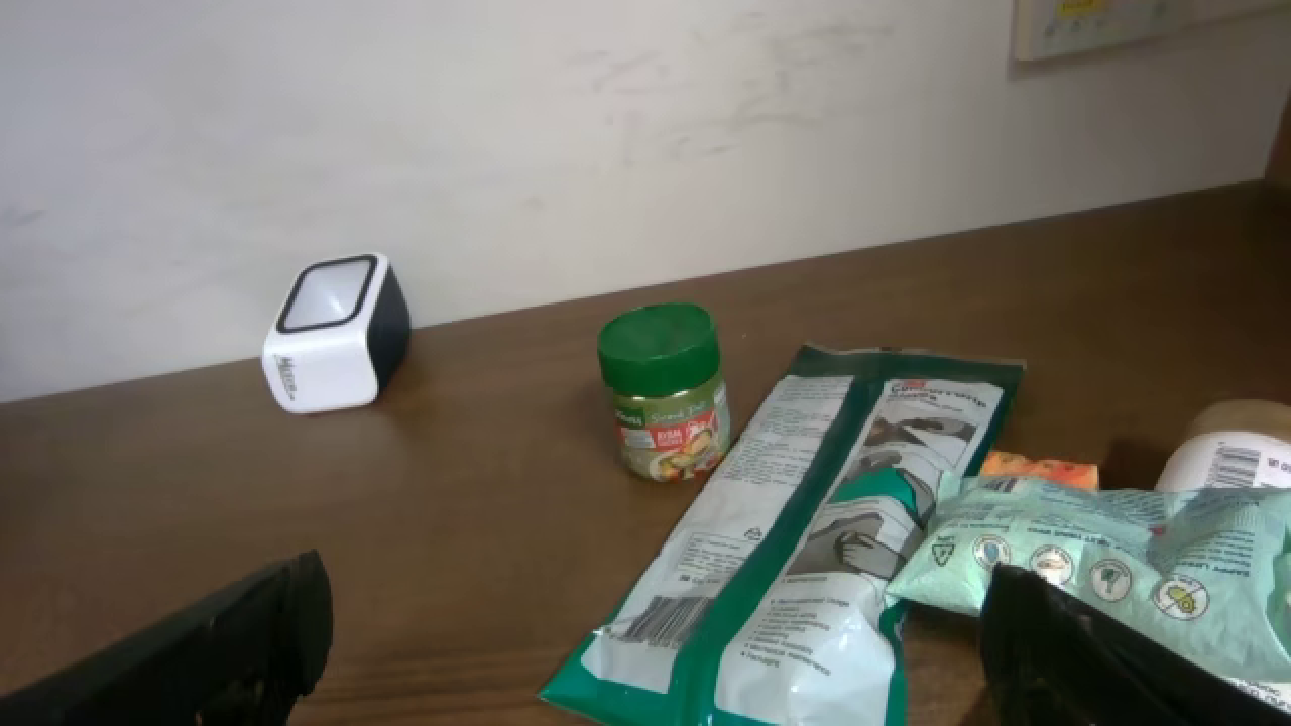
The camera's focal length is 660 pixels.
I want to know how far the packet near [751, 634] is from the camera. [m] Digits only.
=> 0.242
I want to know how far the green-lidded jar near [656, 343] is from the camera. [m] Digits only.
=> 0.345
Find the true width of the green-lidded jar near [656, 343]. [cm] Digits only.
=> 6.0
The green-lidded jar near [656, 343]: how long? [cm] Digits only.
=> 9.7
